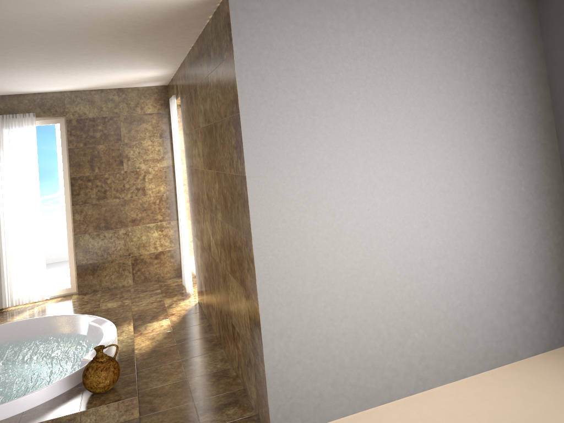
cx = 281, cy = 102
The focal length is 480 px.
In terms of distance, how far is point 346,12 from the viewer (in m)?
3.01

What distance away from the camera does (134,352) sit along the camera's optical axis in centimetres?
362

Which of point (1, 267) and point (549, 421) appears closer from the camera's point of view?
point (549, 421)

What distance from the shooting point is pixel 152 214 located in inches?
242

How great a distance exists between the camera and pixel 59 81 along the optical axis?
5228 millimetres

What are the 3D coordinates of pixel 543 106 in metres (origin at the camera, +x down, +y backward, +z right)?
(0.03, -3.44, 1.90)

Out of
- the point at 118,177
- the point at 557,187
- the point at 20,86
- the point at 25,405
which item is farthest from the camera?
the point at 118,177

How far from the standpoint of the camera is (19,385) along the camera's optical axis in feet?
11.1

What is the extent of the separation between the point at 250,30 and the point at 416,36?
44.6 inches

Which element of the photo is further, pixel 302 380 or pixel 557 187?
pixel 557 187

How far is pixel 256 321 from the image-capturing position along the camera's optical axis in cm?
270

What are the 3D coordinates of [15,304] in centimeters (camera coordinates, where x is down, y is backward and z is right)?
(234, -550, -309)

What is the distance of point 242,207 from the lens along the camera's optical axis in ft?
9.31

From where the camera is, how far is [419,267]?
298 centimetres

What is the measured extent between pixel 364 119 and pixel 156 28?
163 centimetres

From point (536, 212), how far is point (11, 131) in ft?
18.2

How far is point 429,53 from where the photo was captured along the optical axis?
3180 mm

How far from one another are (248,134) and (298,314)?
106cm

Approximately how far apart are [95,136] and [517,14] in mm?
4926

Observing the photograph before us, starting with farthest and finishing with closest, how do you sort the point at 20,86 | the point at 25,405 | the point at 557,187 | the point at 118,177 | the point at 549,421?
1. the point at 118,177
2. the point at 20,86
3. the point at 557,187
4. the point at 25,405
5. the point at 549,421

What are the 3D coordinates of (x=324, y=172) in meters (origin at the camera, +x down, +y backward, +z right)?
(0.42, -2.85, 0.26)

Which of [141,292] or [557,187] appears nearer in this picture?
[557,187]

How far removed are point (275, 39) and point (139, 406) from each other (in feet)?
8.24
